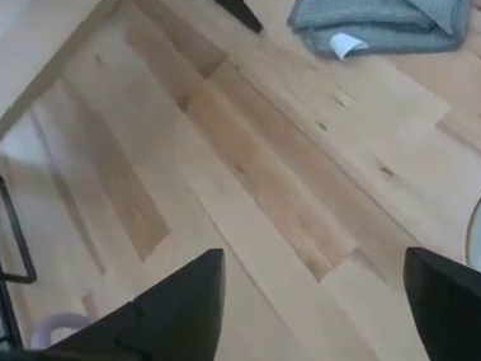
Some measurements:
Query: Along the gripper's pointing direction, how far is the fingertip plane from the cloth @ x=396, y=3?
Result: roughly 30.6 cm
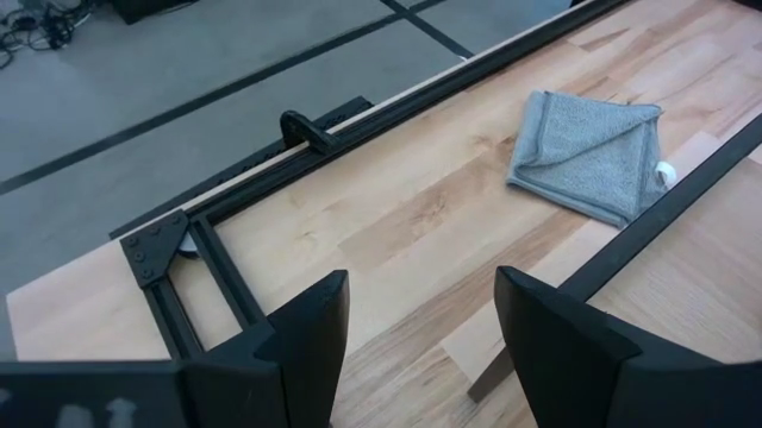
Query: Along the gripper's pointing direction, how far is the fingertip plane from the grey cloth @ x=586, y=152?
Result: roughly 33.1 cm
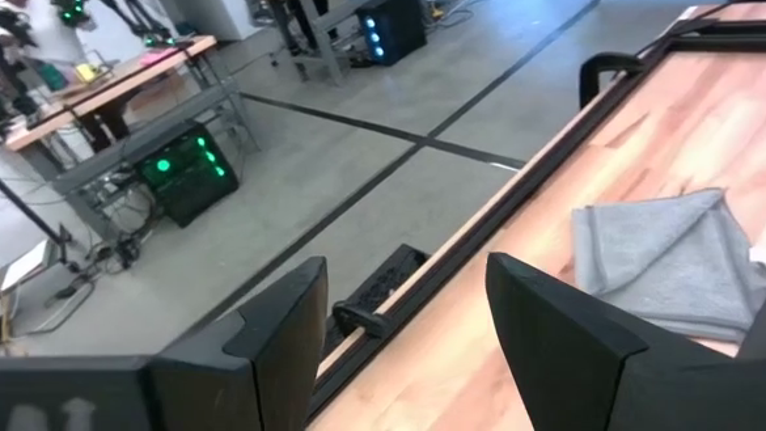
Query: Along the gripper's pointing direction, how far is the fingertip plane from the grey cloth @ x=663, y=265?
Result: roughly 27.2 cm
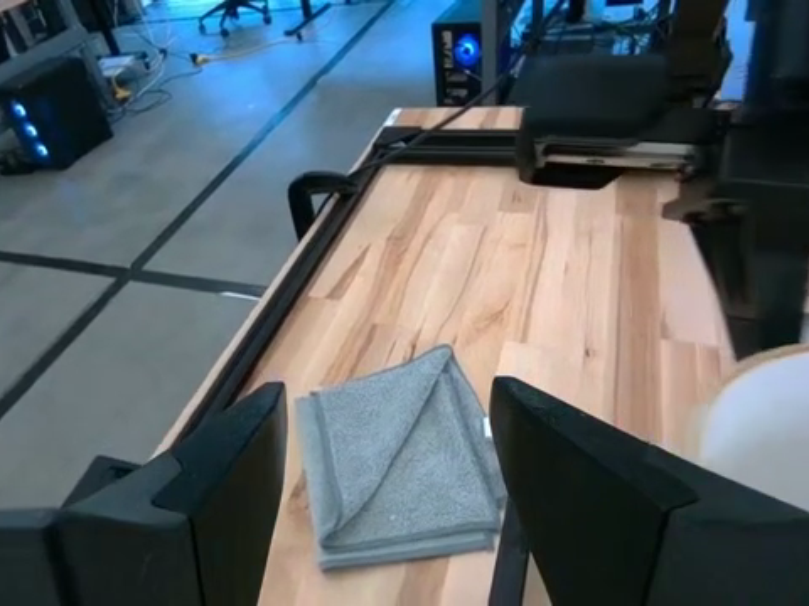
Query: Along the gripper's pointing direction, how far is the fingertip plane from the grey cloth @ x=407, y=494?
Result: roughly 24.0 cm
